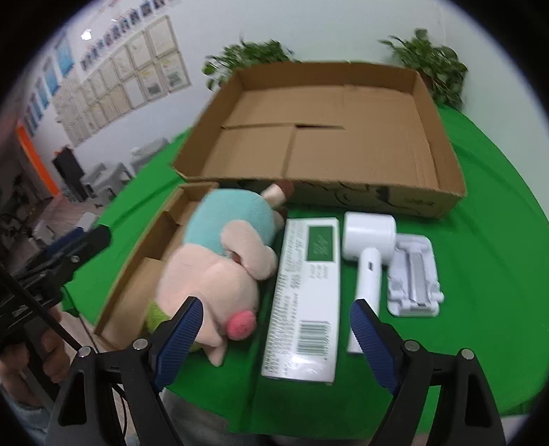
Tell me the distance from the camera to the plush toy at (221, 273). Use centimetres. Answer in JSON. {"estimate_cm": 16.9}
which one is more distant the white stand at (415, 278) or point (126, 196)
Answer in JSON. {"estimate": "point (126, 196)"}
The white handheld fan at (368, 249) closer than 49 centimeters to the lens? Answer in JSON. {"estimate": true}
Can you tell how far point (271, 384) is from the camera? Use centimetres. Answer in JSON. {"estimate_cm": 16.7}
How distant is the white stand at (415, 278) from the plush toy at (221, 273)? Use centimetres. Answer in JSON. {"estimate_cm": 19.5}
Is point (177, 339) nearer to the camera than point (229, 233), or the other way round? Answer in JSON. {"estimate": "point (177, 339)"}
